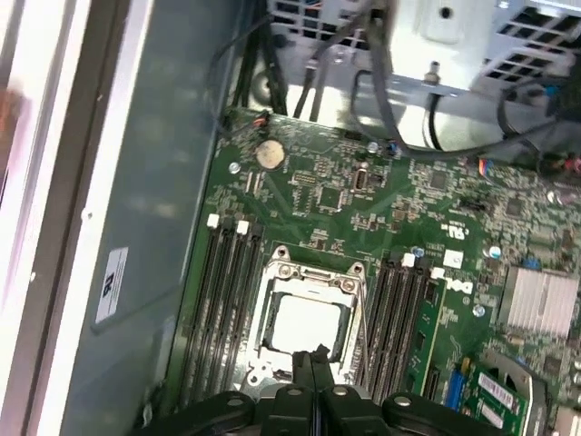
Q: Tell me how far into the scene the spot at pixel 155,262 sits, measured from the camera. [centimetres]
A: 19.8 cm
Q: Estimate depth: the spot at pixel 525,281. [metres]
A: 0.251 m
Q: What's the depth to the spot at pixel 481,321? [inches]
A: 10.3 in
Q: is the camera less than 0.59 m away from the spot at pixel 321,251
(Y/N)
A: Y
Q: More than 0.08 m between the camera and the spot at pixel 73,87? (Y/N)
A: Y
